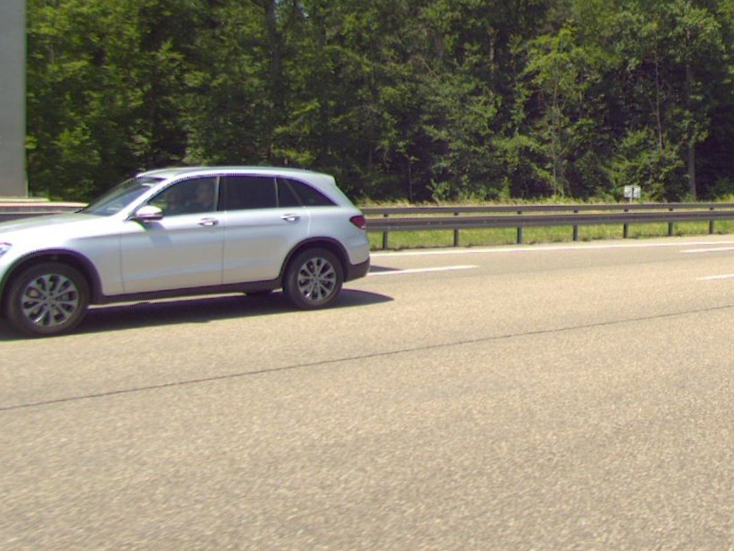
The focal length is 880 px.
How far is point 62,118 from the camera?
47758mm

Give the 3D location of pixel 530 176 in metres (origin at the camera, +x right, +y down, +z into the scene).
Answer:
(10.37, -5.97, 54.76)

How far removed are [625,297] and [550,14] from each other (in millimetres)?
57094

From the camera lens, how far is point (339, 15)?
53380 millimetres

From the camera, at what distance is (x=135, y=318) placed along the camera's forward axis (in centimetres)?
968

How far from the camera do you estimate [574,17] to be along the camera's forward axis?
55009 millimetres

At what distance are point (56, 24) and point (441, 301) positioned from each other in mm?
43741

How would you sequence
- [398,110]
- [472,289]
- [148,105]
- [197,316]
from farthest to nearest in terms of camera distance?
1. [148,105]
2. [398,110]
3. [472,289]
4. [197,316]

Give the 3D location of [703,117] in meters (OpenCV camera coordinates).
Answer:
(21.63, -9.71, 53.74)

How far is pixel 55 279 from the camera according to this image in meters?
9.32

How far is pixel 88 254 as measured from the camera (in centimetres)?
937

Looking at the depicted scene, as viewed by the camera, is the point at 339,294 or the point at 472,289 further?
the point at 472,289

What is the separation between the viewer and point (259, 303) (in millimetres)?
11296

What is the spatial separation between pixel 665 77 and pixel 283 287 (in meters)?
48.8

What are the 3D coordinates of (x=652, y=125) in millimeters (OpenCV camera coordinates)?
(18982, -9506, 55975)

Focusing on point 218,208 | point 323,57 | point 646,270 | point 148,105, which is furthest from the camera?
point 148,105

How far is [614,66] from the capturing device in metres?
62.0

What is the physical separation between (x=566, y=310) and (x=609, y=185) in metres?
47.5

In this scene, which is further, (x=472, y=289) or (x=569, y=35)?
(x=569, y=35)

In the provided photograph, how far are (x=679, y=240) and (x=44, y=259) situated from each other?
1669 centimetres

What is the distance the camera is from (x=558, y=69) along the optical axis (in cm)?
5580

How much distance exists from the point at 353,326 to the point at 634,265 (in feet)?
25.3

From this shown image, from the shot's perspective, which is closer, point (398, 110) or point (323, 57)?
point (323, 57)
